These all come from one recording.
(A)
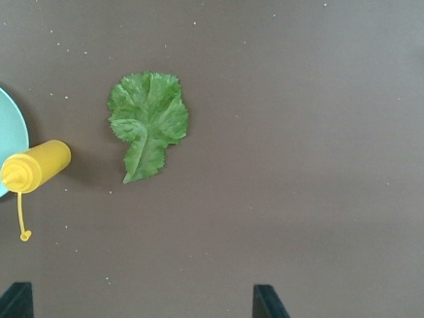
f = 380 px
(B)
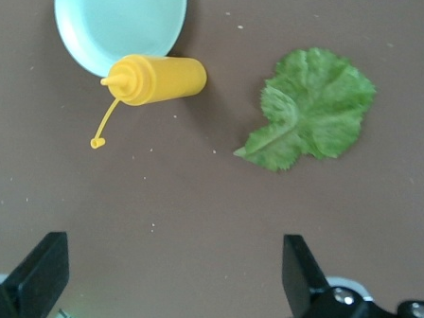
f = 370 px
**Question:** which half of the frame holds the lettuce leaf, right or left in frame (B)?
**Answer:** right

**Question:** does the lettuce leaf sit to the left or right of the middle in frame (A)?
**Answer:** left

